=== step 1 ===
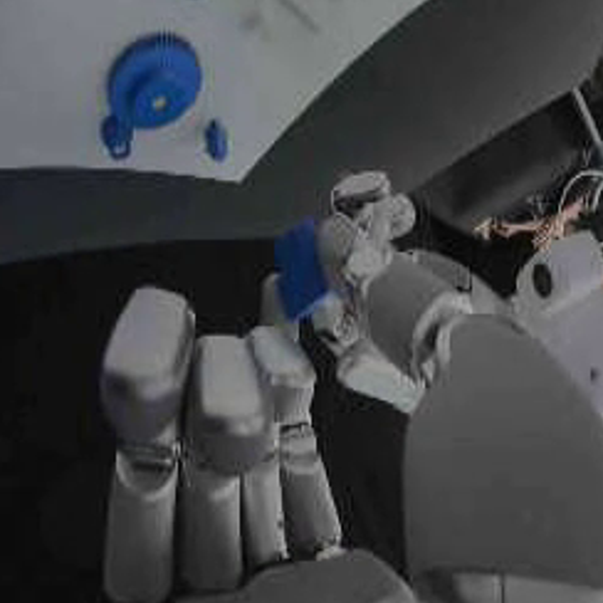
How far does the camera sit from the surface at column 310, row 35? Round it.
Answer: 23 cm
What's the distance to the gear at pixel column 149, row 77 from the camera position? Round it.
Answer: 18 cm
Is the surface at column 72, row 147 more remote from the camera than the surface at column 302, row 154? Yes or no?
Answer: no
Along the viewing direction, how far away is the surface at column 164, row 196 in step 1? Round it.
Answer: 33 cm
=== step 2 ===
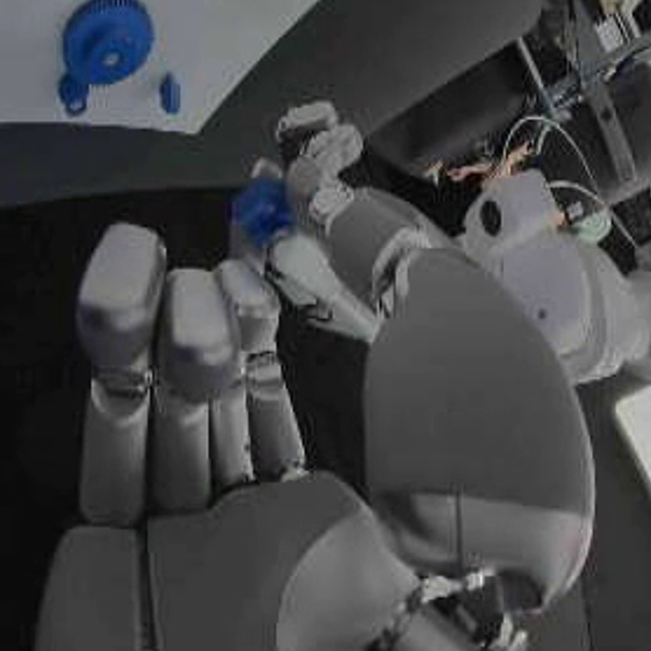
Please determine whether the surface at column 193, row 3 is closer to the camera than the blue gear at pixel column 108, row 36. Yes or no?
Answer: no
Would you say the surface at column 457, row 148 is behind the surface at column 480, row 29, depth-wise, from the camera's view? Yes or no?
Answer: yes
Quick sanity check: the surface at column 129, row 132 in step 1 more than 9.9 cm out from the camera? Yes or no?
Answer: yes
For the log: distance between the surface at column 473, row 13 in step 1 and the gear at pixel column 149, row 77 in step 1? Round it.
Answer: 28 cm
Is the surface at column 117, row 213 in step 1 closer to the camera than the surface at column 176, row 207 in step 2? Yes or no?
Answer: yes
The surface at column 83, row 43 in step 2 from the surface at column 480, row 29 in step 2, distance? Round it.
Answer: 53 cm
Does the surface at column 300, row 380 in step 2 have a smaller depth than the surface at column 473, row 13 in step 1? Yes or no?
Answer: no
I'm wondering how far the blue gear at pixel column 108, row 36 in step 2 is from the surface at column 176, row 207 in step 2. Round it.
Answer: 70 cm
